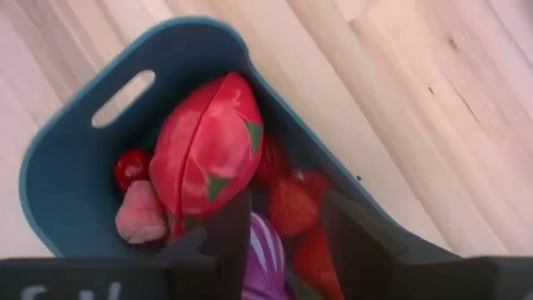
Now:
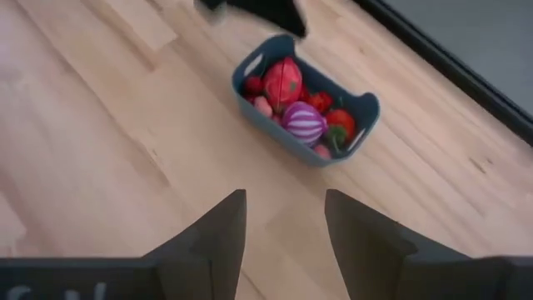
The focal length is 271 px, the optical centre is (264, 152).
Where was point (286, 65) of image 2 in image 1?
[214, 109]
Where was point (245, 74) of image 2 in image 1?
[97, 125]
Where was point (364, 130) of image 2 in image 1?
out of view
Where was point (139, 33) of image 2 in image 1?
out of view
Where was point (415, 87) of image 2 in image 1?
out of view
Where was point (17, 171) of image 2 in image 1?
out of view
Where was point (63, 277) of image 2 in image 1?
on the gripper
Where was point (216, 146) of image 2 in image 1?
hidden
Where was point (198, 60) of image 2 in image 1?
[50, 34]
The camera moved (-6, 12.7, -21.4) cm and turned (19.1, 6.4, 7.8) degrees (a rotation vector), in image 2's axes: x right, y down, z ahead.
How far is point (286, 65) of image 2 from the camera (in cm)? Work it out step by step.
Same point in image 1: (214, 109)
Lens distortion: small
Without the rotation = (214, 109) rotated by (-19.1, -6.4, -7.8) degrees = (182, 210)
Parallax in y = 210 − 65 = 145 px
Pixels from centre = 210 − 152 = 58 px
Depth = (focal length × move down − pixels from centre × move ahead) / parallax = (271 × 12.7 − 58 × (-21.4)) / 145 = (3441.7 − (-1241.2)) / 145 = 4682.9 / 145 = 32.3 cm
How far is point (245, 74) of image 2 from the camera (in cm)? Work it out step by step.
Same point in image 1: (97, 125)
Lens distortion: small
Without the rotation = (97, 125) rotated by (-19.1, -6.4, -7.8) degrees = (48, 247)
Parallax in x = 48 − 245 = -197 px
Pixels from centre = 48 − 264 = -216 px
Depth = (focal length × move right − pixels from centre × move ahead) / parallax = (271 × (-6) − (-216) × (-21.4)) / (-197) = (-1626 − 4622.4) / (-197) = -6248.4 / (-197) = 31.7 cm
